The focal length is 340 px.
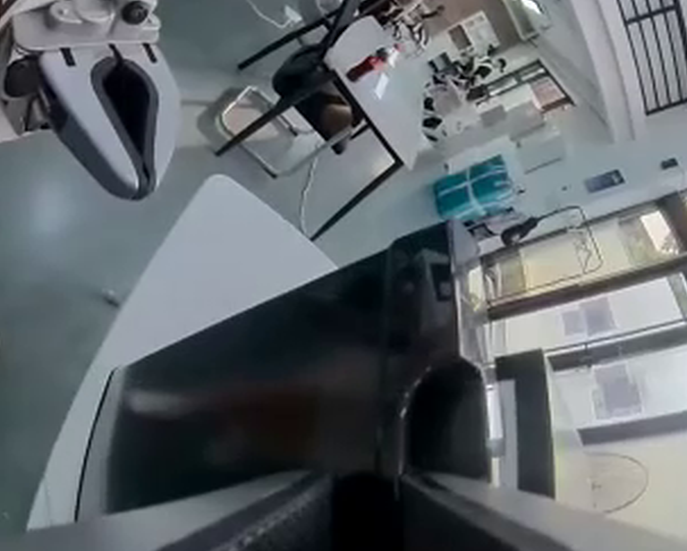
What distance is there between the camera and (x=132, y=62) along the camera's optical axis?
194 mm

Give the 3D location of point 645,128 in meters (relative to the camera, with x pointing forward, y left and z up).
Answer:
(3.495, -4.002, 2.097)

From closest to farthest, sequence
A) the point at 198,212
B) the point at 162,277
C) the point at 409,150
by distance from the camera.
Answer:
the point at 162,277
the point at 198,212
the point at 409,150

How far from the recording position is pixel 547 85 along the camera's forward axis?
217.06 inches

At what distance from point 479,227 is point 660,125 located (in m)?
3.02

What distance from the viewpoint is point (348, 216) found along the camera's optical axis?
8.328 feet

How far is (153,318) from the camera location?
50.2 centimetres

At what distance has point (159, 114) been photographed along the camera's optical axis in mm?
206

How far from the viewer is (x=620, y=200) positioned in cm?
342.2

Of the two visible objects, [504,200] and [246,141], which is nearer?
[246,141]

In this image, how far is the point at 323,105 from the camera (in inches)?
67.76

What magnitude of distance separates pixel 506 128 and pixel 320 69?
180.94 inches

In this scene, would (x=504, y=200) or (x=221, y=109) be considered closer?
(x=221, y=109)

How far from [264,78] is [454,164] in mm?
3742

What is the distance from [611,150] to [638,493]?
13.780 feet

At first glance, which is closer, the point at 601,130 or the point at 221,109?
the point at 221,109

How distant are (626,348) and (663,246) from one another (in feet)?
4.52

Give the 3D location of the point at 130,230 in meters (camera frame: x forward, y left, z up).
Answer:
(1.247, 0.837, 0.188)

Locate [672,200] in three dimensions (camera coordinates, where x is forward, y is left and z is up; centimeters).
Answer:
(308.9, -393.5, 100.1)

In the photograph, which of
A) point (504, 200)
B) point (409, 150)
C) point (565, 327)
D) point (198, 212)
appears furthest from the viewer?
point (504, 200)

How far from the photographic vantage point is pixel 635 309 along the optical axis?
2.79 metres

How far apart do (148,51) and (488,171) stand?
4151 millimetres

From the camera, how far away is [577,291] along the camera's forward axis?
336.0cm
